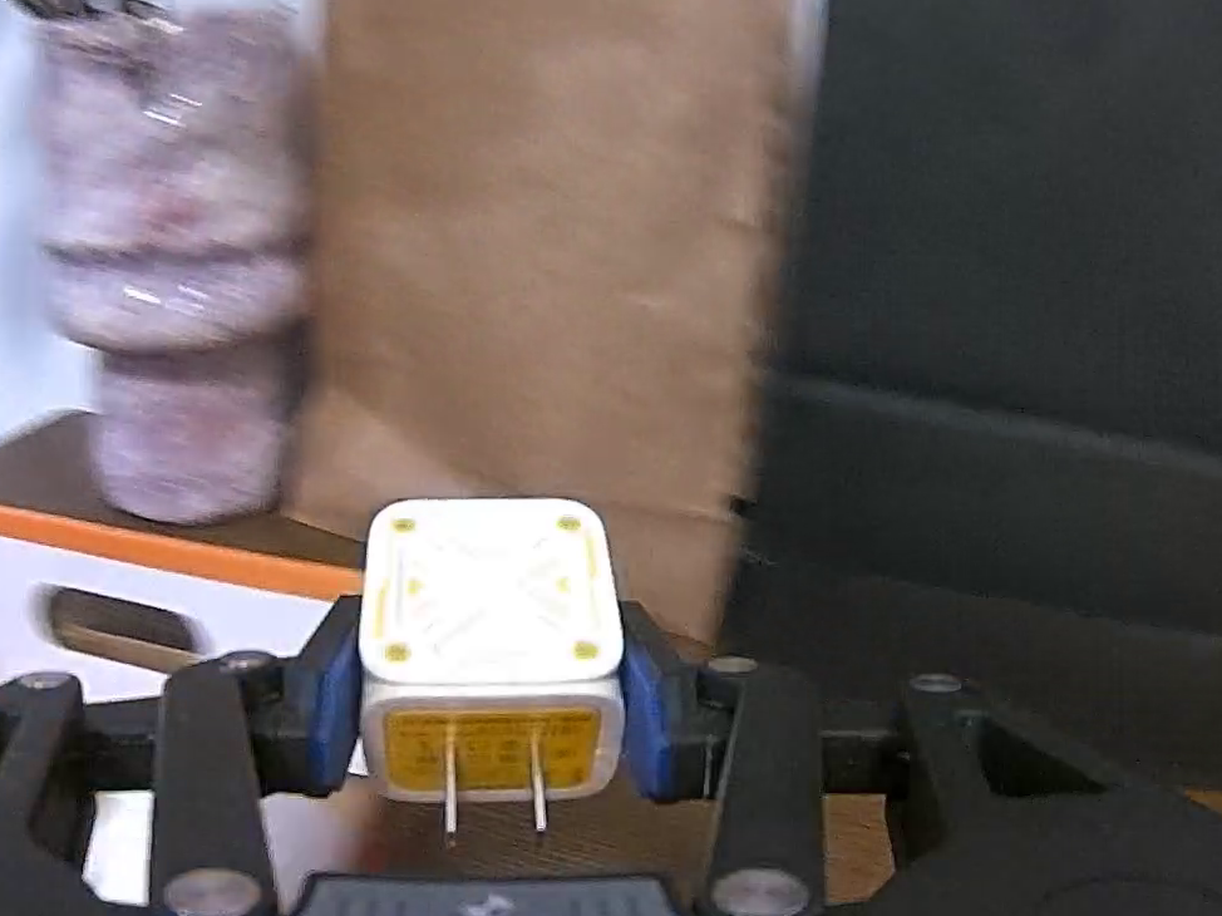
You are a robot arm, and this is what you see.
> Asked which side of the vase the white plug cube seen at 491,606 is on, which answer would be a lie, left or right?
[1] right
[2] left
[2] left
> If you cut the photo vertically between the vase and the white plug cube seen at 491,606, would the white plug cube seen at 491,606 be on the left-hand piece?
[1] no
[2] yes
[1] no
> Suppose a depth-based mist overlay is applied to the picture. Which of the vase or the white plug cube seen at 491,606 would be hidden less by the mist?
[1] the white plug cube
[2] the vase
[1] the white plug cube
